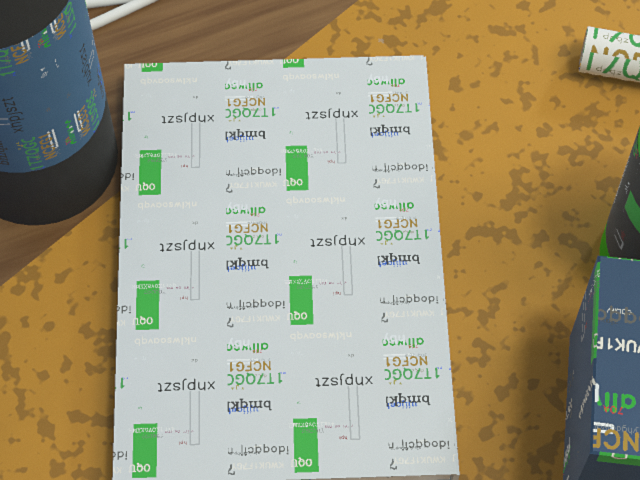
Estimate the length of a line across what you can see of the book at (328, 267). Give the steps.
True span ≈ 11.8 cm
Opposite edges: (119, 267), (442, 267)
Apparent span = 442 - 119 = 323 px
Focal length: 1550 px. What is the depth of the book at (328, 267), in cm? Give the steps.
Depth = focal length * true span / apparent span = 1550 * 11.8 / 323 = 56.6 cm
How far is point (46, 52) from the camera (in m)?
0.501
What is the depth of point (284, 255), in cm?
56.9
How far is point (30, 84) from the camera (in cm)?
50.9
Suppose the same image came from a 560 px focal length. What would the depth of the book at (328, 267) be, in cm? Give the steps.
Depth = focal length * true span / apparent span = 560 * 11.8 / 323 = 20.5 cm
